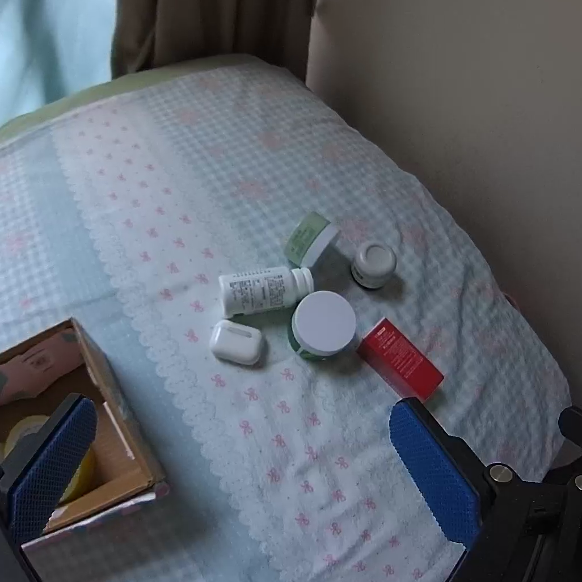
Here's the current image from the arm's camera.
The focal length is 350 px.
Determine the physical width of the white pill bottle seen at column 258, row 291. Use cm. 4.5 centimetres
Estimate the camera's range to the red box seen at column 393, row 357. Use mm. 362 millimetres
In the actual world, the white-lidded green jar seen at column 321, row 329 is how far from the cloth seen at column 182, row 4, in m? 0.709 metres
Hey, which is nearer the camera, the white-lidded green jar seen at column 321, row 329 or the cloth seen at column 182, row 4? The white-lidded green jar
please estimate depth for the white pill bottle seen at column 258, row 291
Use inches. 15.0 inches
